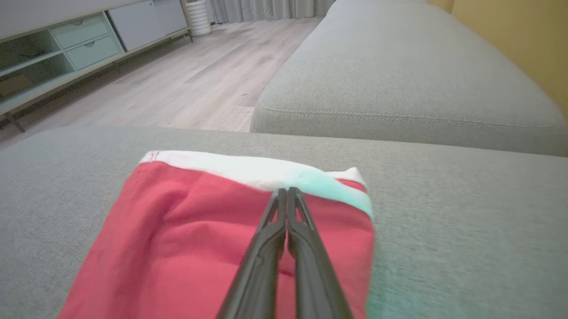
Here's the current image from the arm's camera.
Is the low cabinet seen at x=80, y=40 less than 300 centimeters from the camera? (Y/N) Y
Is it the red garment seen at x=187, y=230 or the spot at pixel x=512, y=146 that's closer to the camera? The red garment seen at x=187, y=230 sits closer.
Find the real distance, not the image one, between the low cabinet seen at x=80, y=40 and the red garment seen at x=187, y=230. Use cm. About 227 centimeters, straight-line.
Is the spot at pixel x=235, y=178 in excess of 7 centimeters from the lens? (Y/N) Y
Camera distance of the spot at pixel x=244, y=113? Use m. The camera is 1.14 meters from the spot at pixel x=244, y=113.
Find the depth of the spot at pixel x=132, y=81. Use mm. Estimated at 1750 millimeters.
